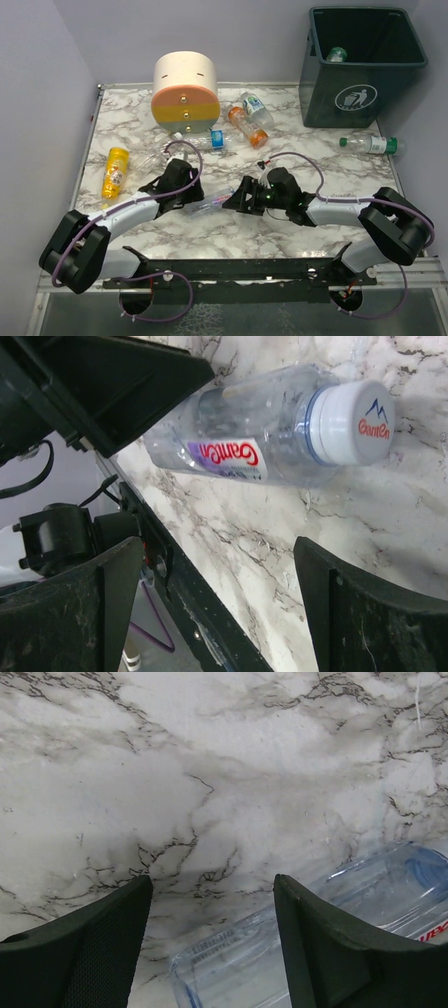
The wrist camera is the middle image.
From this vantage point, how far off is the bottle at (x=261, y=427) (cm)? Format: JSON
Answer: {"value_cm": 13.0}
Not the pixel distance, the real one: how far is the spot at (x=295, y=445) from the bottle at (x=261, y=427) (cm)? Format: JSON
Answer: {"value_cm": 1.9}
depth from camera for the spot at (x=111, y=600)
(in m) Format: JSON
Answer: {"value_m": 0.110}
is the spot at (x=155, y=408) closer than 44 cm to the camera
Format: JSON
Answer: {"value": true}
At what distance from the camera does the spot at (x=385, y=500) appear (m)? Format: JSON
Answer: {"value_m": 0.141}
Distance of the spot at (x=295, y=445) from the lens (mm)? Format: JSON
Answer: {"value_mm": 120}
